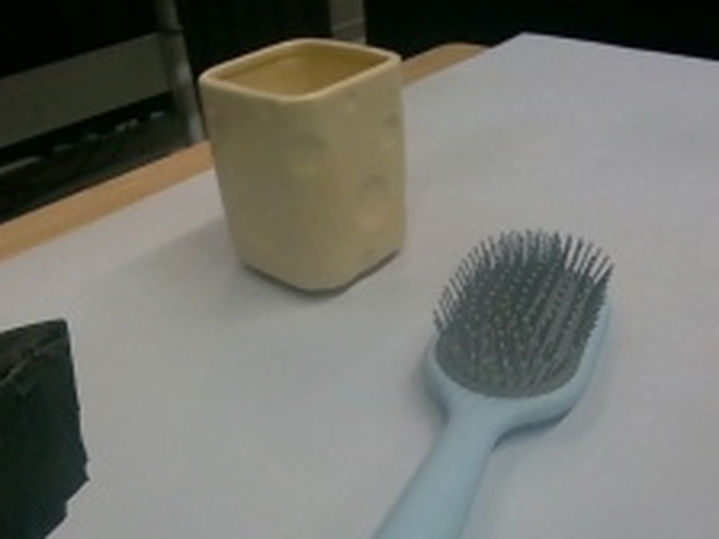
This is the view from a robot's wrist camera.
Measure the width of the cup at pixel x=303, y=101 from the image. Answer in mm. The cup at pixel x=303, y=101 is roughly 98 millimeters across.
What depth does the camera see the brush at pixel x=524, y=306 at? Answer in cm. The brush at pixel x=524, y=306 lies at roughly 30.6 centimeters from the camera.
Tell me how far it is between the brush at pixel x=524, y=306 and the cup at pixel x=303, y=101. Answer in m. The real-world distance between the brush at pixel x=524, y=306 and the cup at pixel x=303, y=101 is approximately 0.135 meters.
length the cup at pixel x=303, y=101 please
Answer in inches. The object referred to as the cup at pixel x=303, y=101 is roughly 5.6 inches long.
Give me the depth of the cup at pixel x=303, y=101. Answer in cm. The cup at pixel x=303, y=101 appears at a camera distance of 31.4 centimeters.
